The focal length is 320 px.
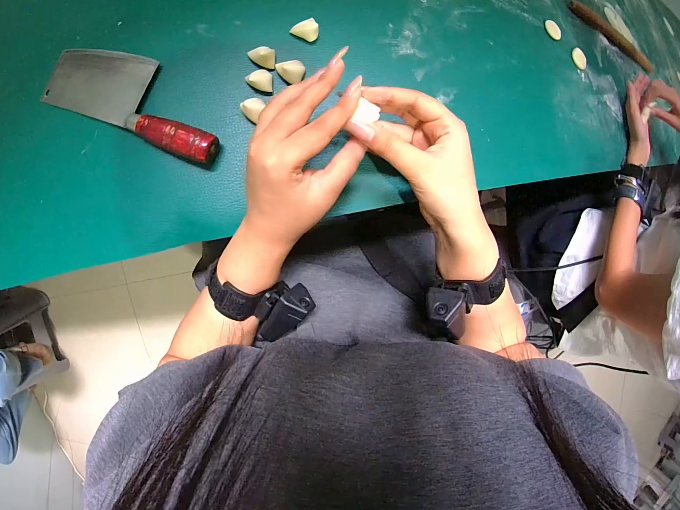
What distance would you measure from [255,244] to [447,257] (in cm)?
16.7

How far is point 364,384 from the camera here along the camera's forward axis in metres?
0.219

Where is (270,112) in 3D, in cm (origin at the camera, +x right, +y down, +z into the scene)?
(-4.9, -10.7, 21.9)

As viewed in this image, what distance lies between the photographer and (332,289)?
0.351m

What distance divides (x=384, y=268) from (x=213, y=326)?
24.3cm

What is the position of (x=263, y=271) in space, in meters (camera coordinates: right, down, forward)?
(-0.067, 0.014, 0.274)

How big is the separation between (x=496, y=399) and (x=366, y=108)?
0.228m

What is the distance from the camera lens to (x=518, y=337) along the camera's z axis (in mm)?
307

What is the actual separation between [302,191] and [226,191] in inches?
3.92

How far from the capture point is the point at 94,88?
24.7cm

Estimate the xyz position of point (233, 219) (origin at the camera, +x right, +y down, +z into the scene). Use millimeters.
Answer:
(-102, -35, 295)

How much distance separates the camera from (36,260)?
0.271m

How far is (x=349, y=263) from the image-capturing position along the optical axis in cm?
46.0

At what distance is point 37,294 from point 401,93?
1.383m

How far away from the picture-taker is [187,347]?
0.304 m

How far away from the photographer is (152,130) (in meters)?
0.244

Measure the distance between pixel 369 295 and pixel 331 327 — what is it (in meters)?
0.053

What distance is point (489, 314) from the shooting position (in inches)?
11.39
